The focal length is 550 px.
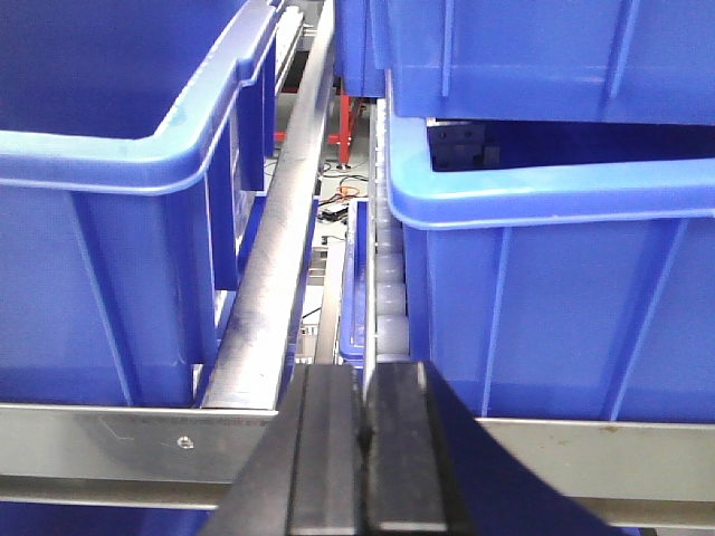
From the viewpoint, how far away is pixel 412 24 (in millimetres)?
288

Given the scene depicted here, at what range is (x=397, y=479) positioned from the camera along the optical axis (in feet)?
0.26

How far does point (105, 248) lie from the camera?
0.780 feet

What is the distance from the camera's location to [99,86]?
54.1 centimetres

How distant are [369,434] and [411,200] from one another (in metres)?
0.15

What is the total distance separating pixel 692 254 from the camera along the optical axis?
0.777 ft

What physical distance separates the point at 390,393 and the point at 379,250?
13.90 inches

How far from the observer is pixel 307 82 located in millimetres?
685

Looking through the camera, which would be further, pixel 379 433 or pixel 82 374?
pixel 82 374

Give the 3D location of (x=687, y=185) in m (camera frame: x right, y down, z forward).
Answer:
(0.127, -0.025, 0.215)

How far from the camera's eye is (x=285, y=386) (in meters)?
0.32

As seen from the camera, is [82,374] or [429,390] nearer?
[429,390]

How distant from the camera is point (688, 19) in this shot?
247 millimetres

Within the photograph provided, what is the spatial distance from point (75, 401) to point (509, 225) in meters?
0.25

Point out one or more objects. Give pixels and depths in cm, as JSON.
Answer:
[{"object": "long steel bar", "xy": [280, 247], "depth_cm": 40.7}, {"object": "blue crate", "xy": [124, 247], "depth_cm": 23.7}]

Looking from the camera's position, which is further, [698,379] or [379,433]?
[698,379]

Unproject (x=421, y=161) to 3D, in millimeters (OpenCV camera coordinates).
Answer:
(29, -40, 252)

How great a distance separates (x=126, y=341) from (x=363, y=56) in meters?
0.40
